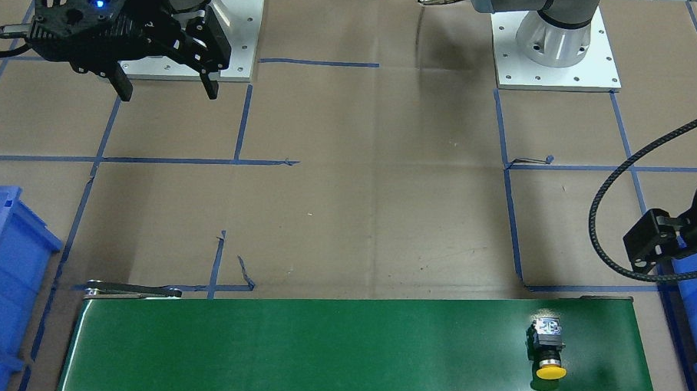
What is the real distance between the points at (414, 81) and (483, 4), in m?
0.211
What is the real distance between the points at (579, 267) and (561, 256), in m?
0.034
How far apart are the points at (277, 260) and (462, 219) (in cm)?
31.8
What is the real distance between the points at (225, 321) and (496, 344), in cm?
38.0
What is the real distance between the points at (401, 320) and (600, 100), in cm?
63.5
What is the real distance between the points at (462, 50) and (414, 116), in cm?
19.2
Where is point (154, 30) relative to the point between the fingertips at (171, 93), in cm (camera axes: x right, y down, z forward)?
2.3, -4.0, -8.5
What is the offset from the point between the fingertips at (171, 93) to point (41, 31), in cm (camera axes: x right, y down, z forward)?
-1.7, -0.9, -17.7
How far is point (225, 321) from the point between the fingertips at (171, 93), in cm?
32.7
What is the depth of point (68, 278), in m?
0.835
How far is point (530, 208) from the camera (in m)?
0.944
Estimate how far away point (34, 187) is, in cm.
91.3
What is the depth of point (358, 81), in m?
1.075
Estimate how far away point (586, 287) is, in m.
0.874
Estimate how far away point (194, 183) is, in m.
0.938
